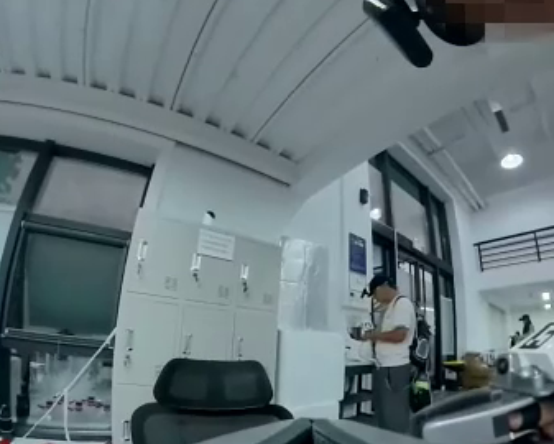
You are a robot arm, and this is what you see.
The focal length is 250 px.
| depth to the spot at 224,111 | 206.6 cm. |
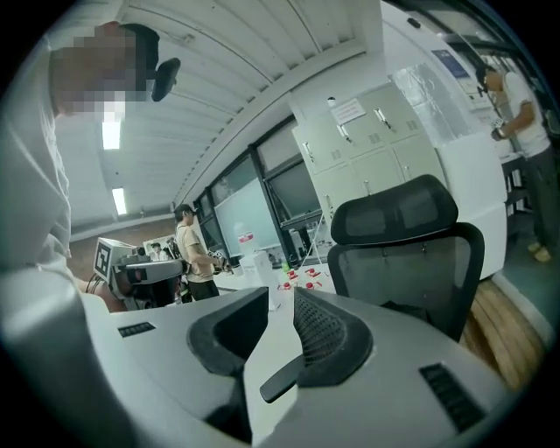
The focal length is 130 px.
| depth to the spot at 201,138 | 181.2 cm. |
